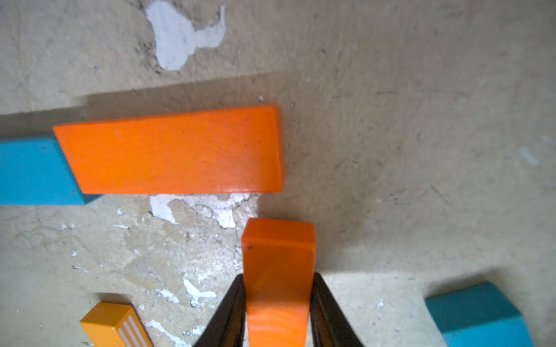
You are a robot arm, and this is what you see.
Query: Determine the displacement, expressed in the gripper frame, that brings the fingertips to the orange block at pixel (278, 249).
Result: Right 0.0 cm; up 3.0 cm; back 0.8 cm
